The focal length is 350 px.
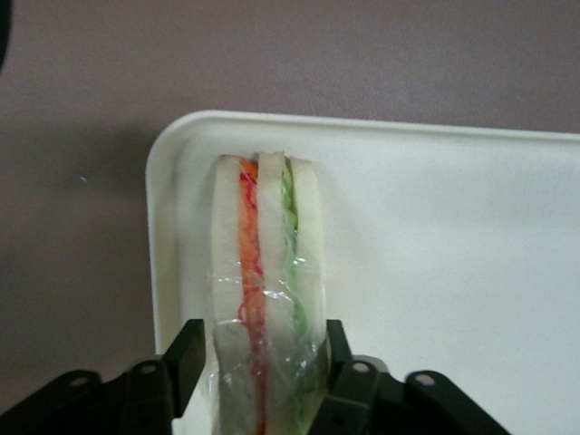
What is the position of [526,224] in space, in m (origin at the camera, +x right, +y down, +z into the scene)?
(0.140, 0.001, 0.210)

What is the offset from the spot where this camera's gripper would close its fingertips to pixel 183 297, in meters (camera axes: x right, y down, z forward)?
(-0.052, -0.008, 0.042)

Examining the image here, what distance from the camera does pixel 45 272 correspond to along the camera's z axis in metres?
0.199

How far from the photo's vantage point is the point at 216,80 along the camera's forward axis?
18.0cm

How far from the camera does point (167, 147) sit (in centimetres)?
18.1

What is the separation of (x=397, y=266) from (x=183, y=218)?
0.417 ft

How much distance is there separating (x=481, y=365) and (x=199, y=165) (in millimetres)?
221

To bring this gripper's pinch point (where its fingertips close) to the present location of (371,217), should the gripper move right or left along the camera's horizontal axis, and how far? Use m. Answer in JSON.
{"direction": "right", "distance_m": 0.057}

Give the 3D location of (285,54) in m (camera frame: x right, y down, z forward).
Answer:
(-0.003, -0.085, 0.179)

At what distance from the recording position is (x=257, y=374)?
0.129 metres

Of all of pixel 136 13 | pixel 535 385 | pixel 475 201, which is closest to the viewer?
pixel 136 13

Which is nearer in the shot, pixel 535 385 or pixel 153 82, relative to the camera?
pixel 153 82

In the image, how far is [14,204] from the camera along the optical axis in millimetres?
188

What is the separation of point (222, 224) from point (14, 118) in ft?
0.420

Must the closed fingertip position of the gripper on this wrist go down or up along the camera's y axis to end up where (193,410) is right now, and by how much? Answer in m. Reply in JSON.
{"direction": "down", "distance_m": 0.069}

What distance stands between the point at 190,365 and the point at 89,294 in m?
0.108

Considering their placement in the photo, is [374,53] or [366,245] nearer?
[374,53]

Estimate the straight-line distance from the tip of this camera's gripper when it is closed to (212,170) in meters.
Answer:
0.089

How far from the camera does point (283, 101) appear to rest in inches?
7.27

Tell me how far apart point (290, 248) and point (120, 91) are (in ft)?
0.397

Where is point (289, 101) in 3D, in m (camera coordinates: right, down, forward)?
(-0.002, -0.063, 0.185)

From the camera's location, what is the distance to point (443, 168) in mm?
198

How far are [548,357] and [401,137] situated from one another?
183mm

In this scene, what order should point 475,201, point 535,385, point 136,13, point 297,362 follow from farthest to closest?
point 535,385, point 475,201, point 136,13, point 297,362

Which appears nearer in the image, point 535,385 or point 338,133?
point 338,133

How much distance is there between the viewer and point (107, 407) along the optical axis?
0.103m

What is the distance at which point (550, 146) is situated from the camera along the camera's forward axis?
0.656 feet
